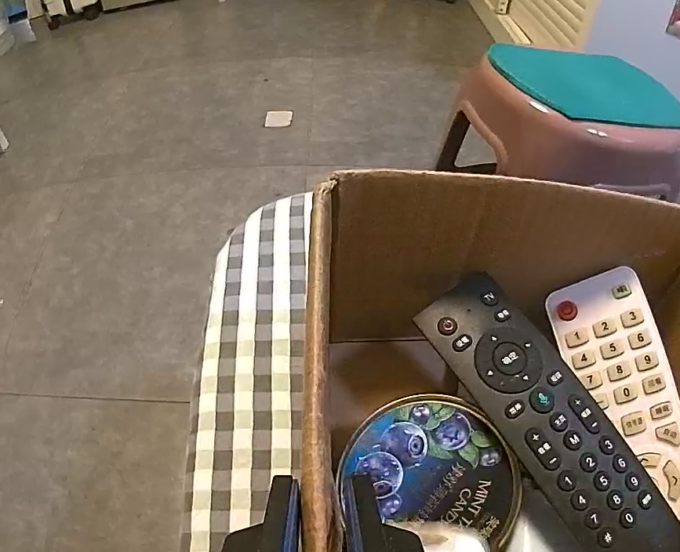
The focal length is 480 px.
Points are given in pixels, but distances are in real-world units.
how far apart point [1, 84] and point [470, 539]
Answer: Approximately 94.0 inches.
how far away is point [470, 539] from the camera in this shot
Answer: Approximately 5.4 inches.
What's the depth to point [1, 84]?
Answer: Approximately 65.3 inches.
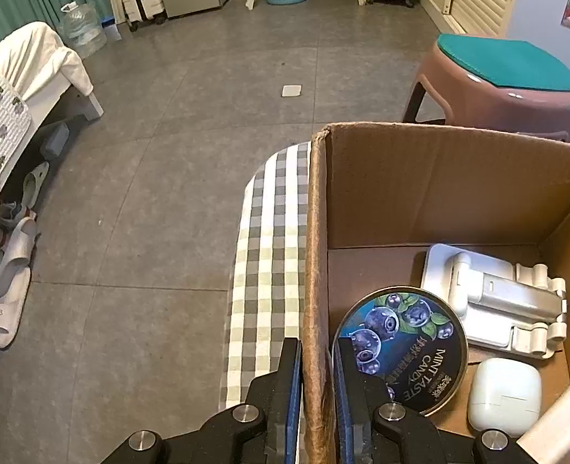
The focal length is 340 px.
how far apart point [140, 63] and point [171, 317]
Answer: Approximately 62.2 inches.
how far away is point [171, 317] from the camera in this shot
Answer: Approximately 31.2 inches.
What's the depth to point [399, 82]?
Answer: Approximately 48.6 inches.
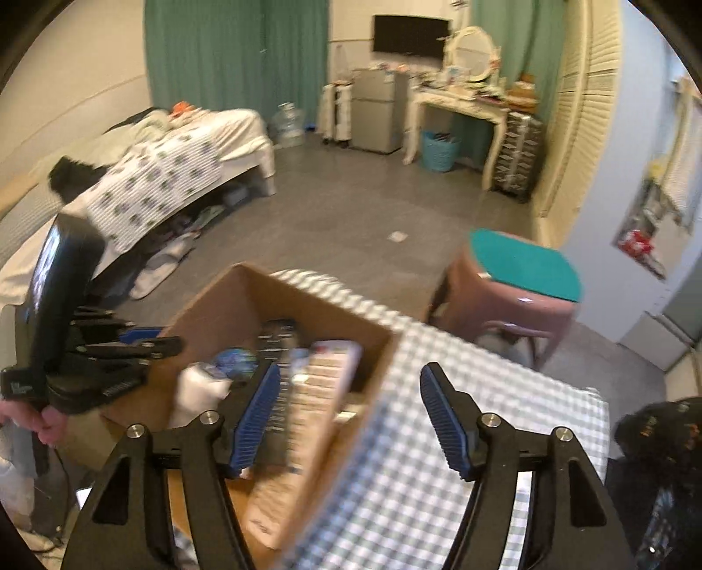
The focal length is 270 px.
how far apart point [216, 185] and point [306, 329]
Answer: Approximately 53.0 inches.
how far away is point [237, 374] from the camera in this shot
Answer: Approximately 9.3 inches.
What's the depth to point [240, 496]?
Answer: Approximately 7.4 inches.
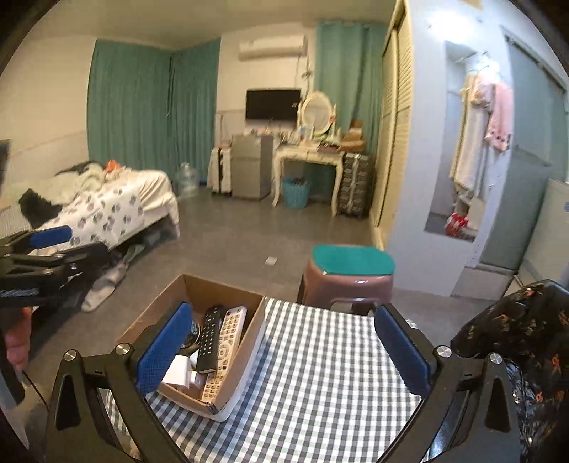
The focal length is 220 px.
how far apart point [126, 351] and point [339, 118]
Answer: Approximately 113.8 inches.
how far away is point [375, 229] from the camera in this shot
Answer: Approximately 78.5 inches.
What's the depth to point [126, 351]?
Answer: Approximately 2.4 inches.
